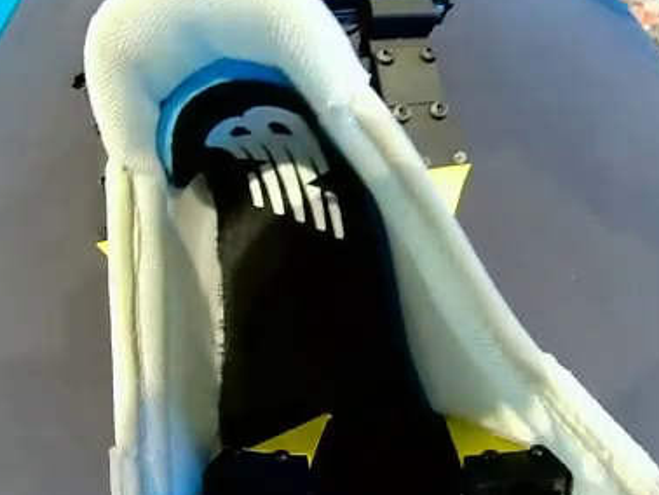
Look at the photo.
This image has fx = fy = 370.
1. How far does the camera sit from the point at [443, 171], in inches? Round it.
4 inches
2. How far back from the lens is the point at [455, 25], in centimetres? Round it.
19 centimetres
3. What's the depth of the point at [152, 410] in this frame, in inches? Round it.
3 inches
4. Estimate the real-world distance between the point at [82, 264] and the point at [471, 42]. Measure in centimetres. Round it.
25 centimetres
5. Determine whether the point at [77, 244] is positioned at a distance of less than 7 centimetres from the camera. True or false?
false
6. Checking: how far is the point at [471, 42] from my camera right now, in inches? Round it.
7 inches
